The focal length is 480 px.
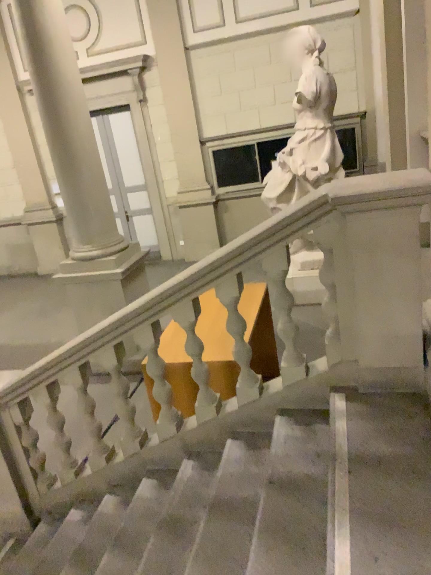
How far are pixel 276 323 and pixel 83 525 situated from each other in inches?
71.9

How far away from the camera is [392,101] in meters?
4.26

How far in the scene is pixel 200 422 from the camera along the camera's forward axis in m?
2.91

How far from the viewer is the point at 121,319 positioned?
2.70 meters

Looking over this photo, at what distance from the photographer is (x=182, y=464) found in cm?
285

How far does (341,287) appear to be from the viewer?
7.64ft

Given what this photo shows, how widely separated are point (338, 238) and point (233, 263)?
529 millimetres

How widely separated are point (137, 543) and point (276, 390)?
106cm

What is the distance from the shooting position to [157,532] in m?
2.44

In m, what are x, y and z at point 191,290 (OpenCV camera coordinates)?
(-0.13, 0.05, 2.54)

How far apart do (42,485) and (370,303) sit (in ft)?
8.63

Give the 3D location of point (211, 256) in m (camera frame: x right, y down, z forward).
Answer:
(-0.02, -0.13, 2.54)

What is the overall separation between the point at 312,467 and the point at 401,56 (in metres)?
3.46

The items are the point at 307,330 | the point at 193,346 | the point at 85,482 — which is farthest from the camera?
the point at 85,482

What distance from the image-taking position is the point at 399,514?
171cm

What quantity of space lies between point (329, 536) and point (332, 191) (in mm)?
1410

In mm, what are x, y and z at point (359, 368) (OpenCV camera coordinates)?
(735, 442, 2432)

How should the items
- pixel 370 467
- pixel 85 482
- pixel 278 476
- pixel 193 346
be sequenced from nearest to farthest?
pixel 370 467 < pixel 278 476 < pixel 193 346 < pixel 85 482

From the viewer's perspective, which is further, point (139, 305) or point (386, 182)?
point (139, 305)

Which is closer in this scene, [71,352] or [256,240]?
[256,240]

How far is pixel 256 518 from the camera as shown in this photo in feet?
6.56

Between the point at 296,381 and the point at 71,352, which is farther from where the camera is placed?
the point at 71,352

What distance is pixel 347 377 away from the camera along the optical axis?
248 cm
